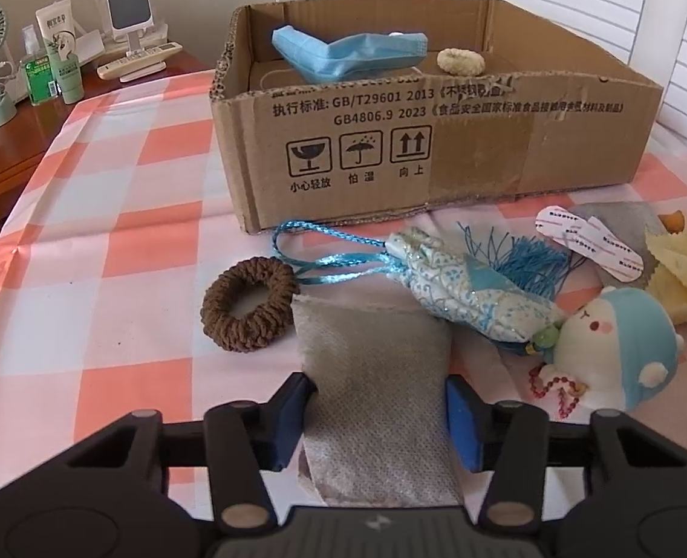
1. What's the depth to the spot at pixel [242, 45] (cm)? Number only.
31.1
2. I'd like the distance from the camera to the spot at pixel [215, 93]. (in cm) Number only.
18.3
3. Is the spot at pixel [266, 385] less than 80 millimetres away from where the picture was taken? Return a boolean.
False
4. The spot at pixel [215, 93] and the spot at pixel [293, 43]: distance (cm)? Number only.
10.7
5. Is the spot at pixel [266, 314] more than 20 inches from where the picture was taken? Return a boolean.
False
